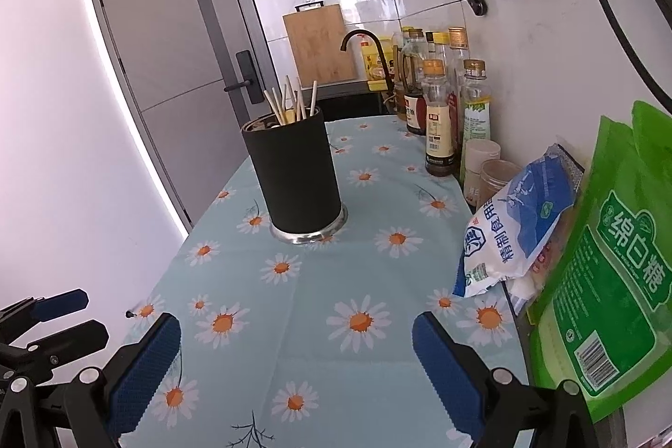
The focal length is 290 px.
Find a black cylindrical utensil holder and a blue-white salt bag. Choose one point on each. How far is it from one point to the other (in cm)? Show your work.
Black cylindrical utensil holder: pixel (296, 173), depth ≈ 34.8 cm
Blue-white salt bag: pixel (514, 225), depth ≈ 23.1 cm
Offset in the image plane ≈ 23.1 cm
Depth offset = 34.8 - 23.1 = 11.7 cm
Straight-line distance = sqrt(offset in the image plane^2 + depth offset^2) = sqrt(23.1^2 + 11.7^2) = 25.9 cm
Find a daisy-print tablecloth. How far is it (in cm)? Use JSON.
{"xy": [345, 347], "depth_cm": 25.9}
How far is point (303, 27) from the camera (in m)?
1.008
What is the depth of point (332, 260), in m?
0.360
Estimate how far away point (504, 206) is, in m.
0.244
